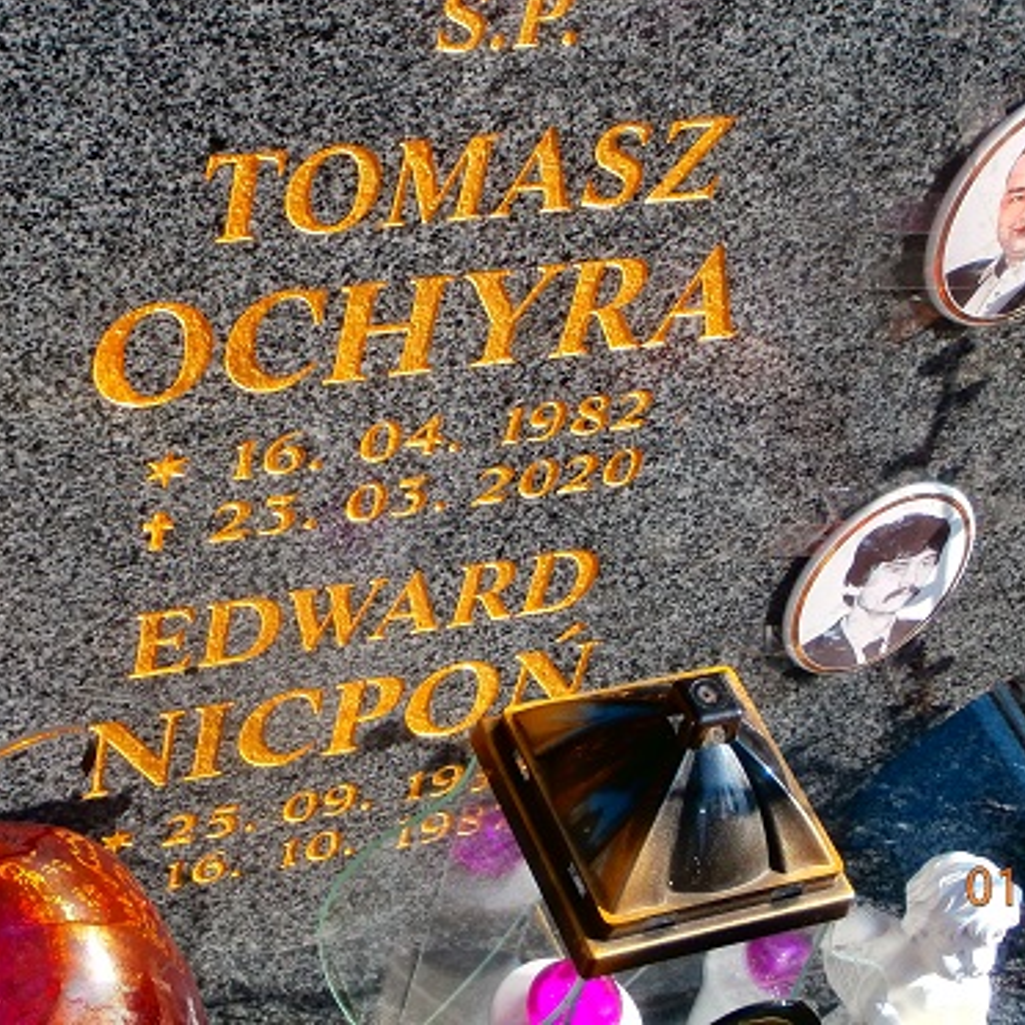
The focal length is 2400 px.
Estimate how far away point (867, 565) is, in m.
1.07
